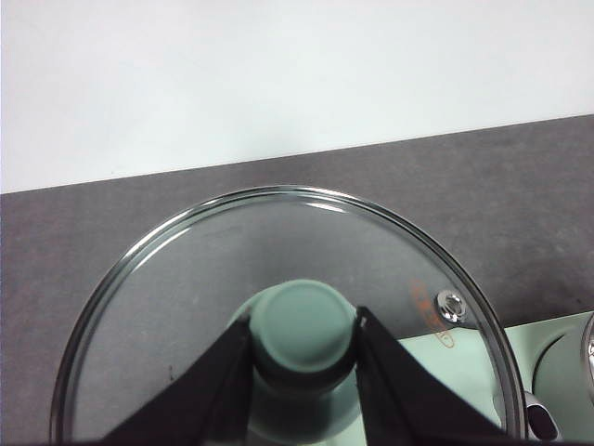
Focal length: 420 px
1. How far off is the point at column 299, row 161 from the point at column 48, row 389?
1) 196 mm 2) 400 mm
2)
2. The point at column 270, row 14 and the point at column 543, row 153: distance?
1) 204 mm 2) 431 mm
2)
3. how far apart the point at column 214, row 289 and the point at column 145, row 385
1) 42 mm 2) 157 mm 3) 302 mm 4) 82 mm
1)
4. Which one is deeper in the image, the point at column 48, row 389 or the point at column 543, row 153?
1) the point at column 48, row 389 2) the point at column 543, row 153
2)
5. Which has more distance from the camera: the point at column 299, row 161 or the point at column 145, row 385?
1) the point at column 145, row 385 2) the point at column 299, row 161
2)
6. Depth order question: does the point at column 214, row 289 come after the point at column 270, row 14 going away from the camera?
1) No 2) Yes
1)
